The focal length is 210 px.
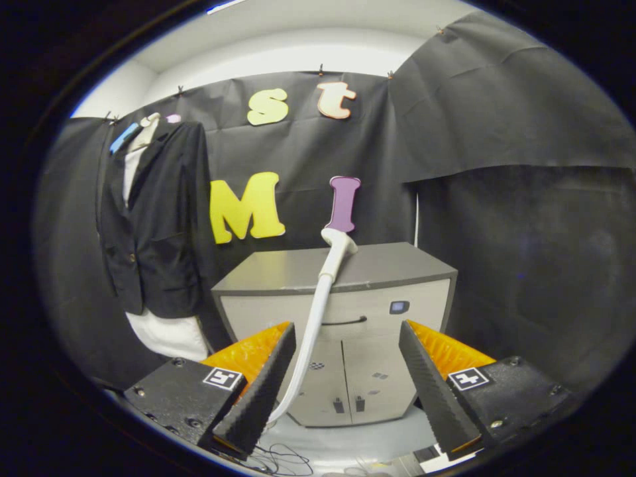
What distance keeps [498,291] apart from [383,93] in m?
1.114

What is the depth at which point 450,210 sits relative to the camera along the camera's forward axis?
624mm

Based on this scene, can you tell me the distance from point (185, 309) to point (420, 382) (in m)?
0.550

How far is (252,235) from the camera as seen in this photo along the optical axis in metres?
0.903

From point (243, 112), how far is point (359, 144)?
593 millimetres

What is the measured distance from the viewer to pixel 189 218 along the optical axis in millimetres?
465

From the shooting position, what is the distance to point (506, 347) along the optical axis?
0.335 meters

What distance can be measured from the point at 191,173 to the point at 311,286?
43.9 centimetres

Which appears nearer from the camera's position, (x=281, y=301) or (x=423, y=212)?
(x=281, y=301)

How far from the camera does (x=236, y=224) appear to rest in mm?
879

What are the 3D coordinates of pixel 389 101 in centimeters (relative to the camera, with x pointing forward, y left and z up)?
(79.6, -31.6, 78.3)

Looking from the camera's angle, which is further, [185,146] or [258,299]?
[185,146]

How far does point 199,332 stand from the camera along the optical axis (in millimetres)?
443

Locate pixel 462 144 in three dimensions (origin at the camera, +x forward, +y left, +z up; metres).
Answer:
(0.428, -0.381, 0.303)

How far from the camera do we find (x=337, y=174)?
36.02 inches

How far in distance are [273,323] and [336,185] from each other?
28.44 inches

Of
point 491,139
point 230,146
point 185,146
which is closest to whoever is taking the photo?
point 491,139

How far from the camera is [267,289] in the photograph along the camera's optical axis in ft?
1.276

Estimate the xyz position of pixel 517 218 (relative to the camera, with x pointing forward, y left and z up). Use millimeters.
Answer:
(336, -464, 60)

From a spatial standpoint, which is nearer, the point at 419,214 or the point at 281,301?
the point at 281,301

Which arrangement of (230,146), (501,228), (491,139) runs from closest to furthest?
(491,139)
(501,228)
(230,146)

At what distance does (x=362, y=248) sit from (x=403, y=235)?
37.5 cm

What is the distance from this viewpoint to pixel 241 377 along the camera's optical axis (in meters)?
0.071
